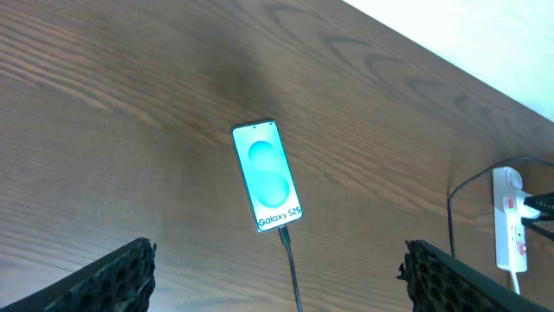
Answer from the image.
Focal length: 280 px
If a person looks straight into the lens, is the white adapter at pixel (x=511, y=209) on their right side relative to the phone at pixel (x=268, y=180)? no
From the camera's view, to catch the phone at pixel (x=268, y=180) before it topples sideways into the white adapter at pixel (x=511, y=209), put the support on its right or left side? right
